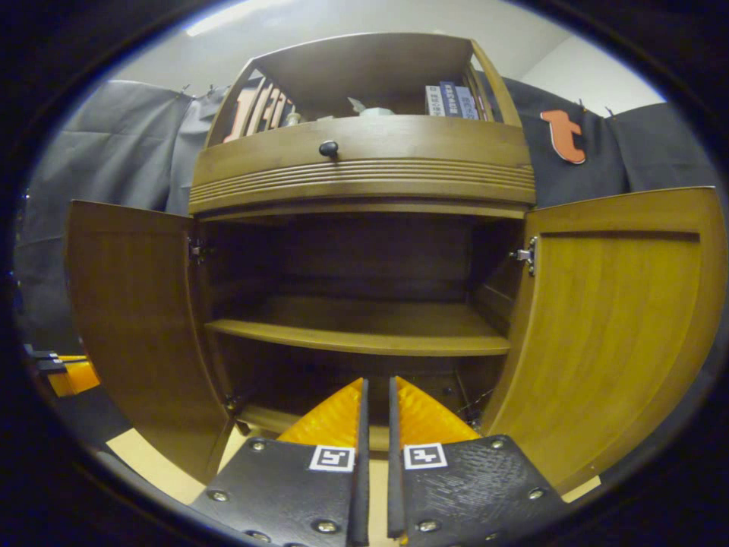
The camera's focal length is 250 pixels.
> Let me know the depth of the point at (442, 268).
563 millimeters
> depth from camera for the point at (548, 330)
204 millimeters
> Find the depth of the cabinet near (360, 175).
273 millimeters
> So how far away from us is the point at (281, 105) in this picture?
557 millimeters
